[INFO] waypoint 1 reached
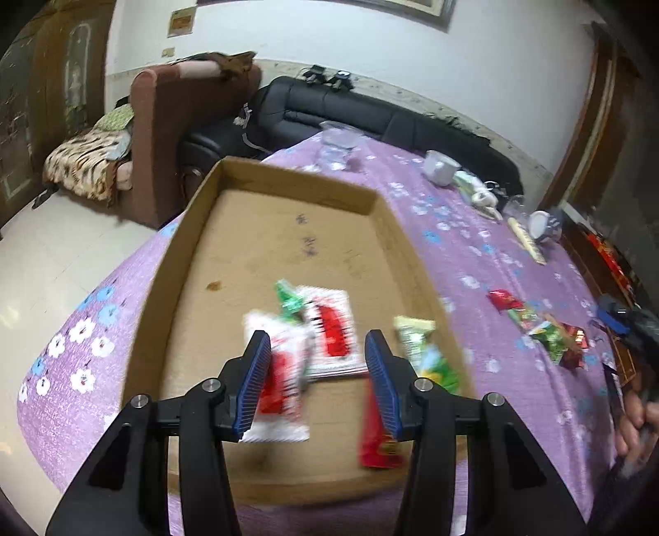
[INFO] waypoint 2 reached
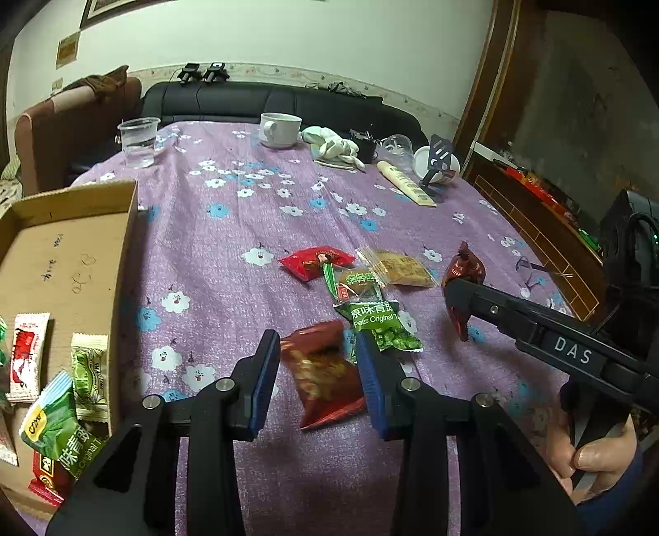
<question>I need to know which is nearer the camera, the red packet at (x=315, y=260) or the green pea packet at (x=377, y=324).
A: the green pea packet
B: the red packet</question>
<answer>A</answer>
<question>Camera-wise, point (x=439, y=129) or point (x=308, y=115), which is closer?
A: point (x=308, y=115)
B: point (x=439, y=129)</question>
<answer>A</answer>
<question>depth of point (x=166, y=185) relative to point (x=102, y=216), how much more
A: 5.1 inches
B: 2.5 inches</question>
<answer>B</answer>
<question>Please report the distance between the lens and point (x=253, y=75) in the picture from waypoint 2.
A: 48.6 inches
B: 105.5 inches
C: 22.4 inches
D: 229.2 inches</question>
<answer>A</answer>
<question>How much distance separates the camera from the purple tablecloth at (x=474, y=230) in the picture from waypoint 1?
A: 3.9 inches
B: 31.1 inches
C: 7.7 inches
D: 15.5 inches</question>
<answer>D</answer>
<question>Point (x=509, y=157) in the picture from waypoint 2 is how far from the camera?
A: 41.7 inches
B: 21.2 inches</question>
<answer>A</answer>
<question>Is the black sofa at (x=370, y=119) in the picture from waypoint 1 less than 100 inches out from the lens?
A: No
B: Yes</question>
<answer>B</answer>
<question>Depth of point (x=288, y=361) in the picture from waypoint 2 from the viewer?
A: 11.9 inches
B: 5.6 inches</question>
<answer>B</answer>
